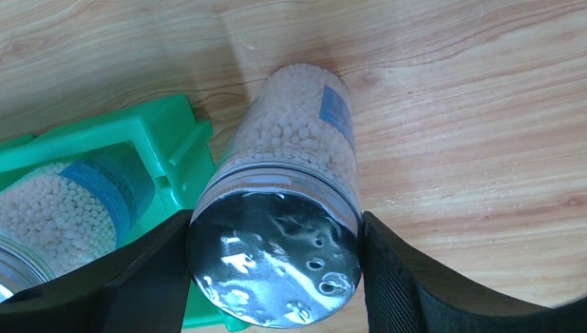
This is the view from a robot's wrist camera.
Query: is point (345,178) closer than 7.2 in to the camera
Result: yes
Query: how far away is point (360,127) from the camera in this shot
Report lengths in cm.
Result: From the viewpoint of this photo, point (360,127) is 26 cm away.
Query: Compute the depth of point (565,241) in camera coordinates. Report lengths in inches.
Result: In this image, the depth of point (565,241) is roughly 11 in.
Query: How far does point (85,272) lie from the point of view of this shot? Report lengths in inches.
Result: Point (85,272) has a depth from the camera of 3 in.
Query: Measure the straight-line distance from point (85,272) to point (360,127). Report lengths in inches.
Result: The distance from point (85,272) to point (360,127) is 8 in.
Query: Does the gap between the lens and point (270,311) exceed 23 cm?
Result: no
